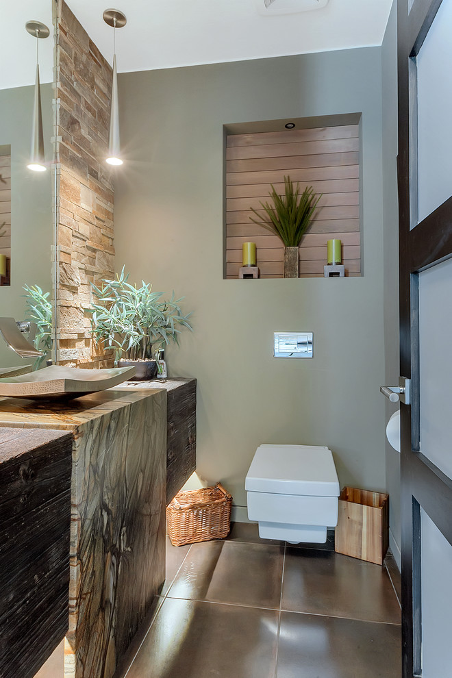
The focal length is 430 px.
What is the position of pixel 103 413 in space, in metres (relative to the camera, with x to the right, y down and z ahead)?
(-0.34, 0.21, 1.19)

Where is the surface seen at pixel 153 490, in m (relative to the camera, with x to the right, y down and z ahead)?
(-0.27, 0.56, 1.57)

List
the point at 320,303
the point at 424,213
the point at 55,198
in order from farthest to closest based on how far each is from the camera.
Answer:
the point at 320,303 > the point at 55,198 > the point at 424,213

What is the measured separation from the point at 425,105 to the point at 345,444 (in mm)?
1697

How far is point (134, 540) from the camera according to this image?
1.41 m

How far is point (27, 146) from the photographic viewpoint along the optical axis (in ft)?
5.30

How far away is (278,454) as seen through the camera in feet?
6.58

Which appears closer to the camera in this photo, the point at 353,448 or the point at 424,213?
the point at 424,213

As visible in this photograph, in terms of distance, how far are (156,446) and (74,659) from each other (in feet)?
2.25

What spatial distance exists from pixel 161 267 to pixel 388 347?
4.23ft

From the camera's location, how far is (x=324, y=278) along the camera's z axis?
2254 millimetres

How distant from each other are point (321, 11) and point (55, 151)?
139cm

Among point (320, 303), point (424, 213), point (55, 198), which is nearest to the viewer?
point (424, 213)

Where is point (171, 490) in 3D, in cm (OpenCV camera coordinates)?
(-24, 68, 193)

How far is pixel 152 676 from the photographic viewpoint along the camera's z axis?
129 centimetres

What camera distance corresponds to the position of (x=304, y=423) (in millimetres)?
2275

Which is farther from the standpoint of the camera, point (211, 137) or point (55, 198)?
point (211, 137)

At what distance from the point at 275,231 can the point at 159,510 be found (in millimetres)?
1655

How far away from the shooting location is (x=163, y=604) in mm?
1628

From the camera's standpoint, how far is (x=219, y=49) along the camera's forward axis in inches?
89.2

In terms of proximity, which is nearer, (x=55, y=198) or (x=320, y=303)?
(x=55, y=198)

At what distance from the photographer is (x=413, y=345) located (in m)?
0.97

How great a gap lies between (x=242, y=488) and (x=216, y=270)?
1.21m
